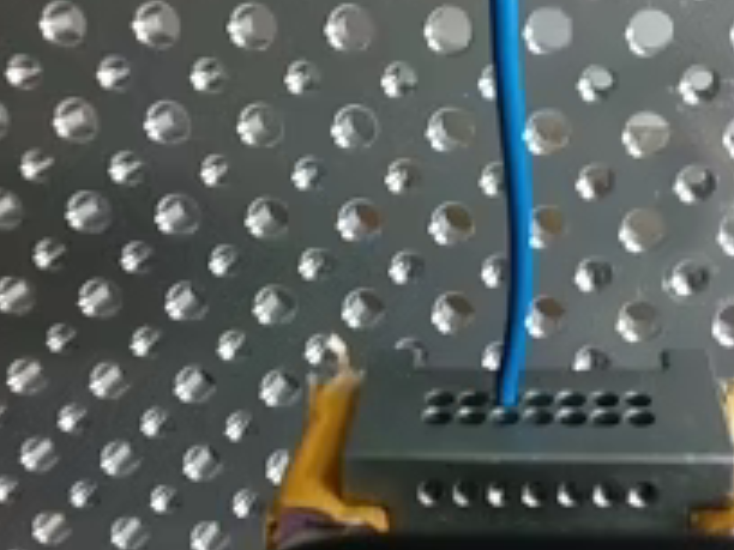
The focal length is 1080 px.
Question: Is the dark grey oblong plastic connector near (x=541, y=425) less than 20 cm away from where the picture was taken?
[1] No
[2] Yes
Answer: 2

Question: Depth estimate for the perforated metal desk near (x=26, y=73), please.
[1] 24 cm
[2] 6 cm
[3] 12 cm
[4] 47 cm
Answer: 1

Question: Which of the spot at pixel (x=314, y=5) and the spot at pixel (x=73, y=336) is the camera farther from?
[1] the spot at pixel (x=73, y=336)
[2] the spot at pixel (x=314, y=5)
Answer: 1

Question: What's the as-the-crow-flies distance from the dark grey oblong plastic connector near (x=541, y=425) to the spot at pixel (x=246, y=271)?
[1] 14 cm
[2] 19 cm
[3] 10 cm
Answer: 1

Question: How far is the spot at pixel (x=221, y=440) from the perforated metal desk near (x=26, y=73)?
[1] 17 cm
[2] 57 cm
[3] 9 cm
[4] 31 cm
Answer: 3

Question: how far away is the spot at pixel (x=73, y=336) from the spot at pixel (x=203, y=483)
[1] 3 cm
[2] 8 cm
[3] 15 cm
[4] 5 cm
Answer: 4

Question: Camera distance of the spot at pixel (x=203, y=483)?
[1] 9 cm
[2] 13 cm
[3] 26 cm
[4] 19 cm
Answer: 3

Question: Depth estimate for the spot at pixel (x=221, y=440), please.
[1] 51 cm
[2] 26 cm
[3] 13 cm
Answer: 2

